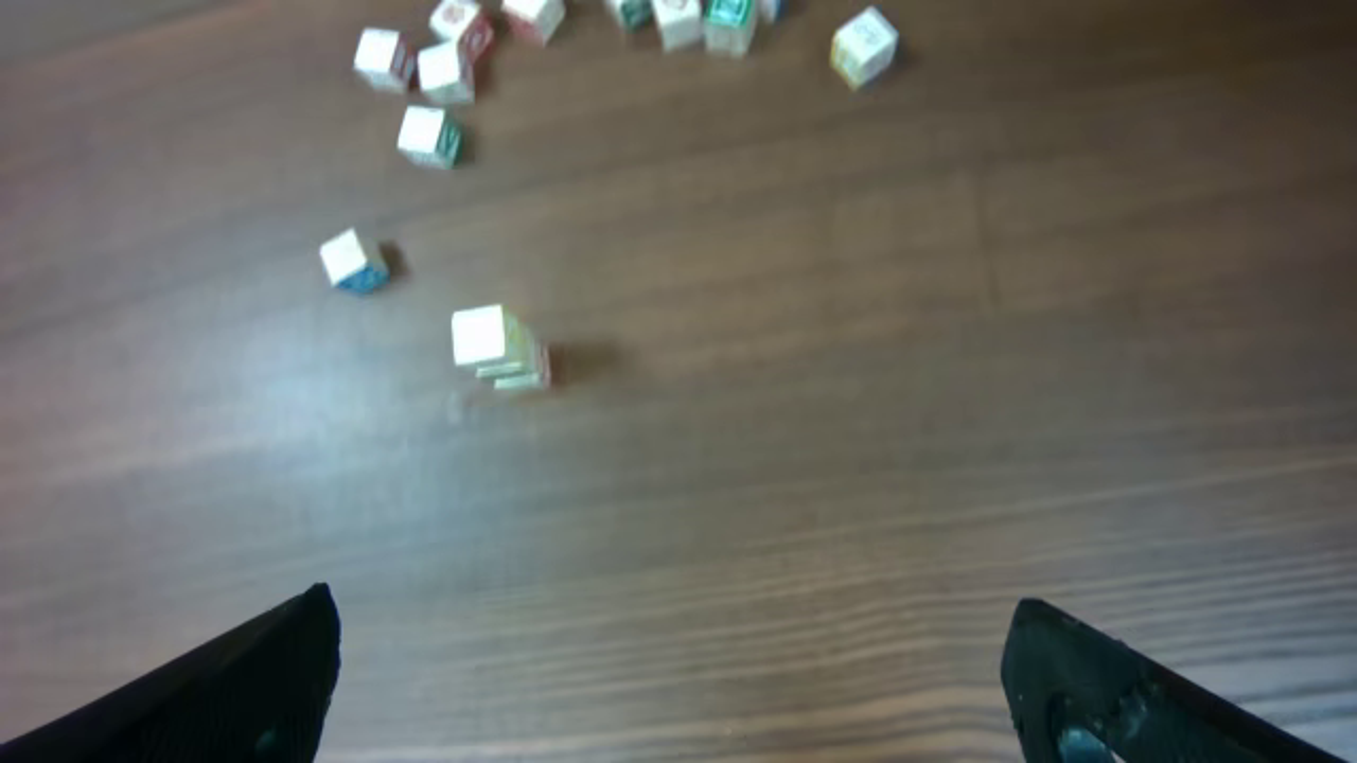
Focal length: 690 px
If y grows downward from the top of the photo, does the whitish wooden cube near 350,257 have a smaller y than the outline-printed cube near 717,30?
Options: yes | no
no

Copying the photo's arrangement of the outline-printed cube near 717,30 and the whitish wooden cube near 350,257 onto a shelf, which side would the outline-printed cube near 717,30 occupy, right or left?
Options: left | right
right

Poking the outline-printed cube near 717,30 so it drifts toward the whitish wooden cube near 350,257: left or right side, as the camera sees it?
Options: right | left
right

